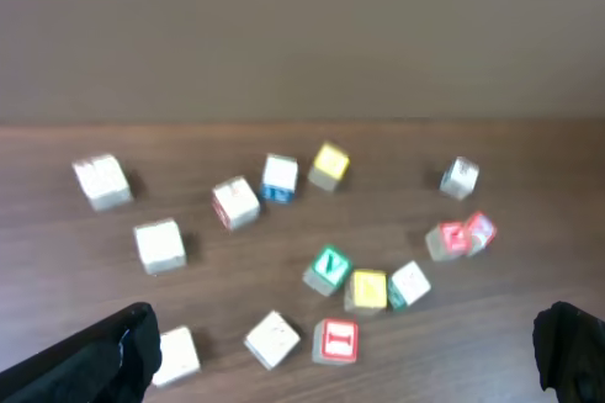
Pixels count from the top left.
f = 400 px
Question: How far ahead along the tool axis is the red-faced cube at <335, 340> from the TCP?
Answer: Close to 0.165 m.

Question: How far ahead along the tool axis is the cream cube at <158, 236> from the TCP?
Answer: Close to 0.201 m.

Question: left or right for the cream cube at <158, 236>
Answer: Left.

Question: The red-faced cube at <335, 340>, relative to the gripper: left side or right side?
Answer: Hmm, left.

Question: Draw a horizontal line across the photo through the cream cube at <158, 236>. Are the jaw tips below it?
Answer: Yes.

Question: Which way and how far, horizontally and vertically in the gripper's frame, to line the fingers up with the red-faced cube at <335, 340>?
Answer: You'd move 0.015 m left and 0.187 m down.

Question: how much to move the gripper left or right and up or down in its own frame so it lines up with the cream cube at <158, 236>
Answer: It's 0.160 m left and 0.110 m down.

